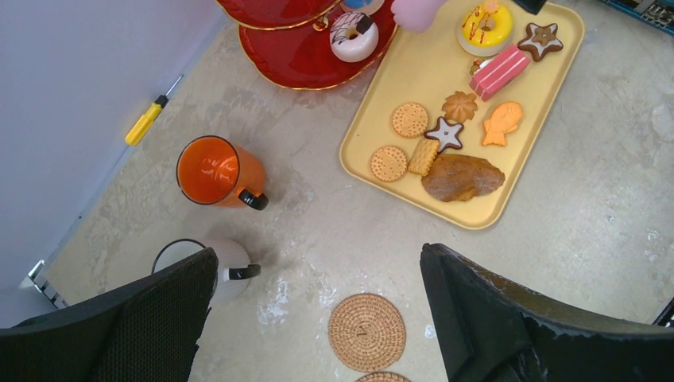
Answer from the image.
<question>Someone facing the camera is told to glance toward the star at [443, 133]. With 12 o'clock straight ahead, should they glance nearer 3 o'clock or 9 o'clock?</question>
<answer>9 o'clock</answer>
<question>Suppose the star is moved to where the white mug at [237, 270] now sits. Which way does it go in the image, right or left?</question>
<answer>left</answer>
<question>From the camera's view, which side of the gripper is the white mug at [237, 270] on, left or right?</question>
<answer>left</answer>
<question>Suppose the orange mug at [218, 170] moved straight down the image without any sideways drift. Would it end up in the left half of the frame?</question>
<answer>yes</answer>
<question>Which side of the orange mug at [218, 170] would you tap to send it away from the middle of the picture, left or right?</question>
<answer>right</answer>
